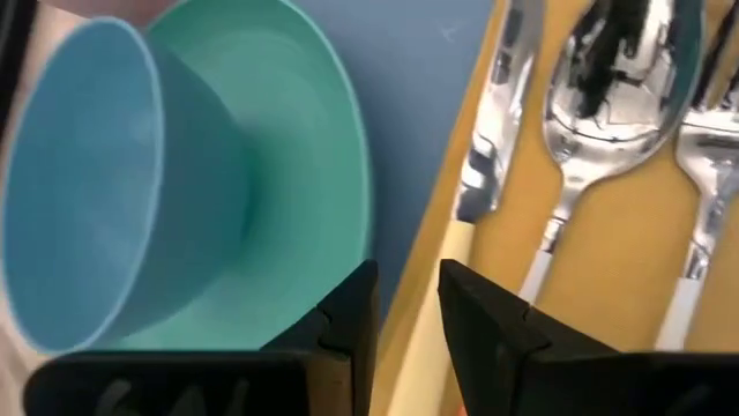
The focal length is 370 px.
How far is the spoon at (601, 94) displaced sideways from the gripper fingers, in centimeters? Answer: 7 centimeters to the right
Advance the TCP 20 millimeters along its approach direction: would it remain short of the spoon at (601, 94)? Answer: yes
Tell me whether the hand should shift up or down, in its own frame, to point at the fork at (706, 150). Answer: up
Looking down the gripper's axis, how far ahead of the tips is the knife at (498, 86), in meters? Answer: 0.06 meters
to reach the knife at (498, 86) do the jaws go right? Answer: yes
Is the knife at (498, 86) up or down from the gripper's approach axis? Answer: up
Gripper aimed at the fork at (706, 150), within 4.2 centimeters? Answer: no
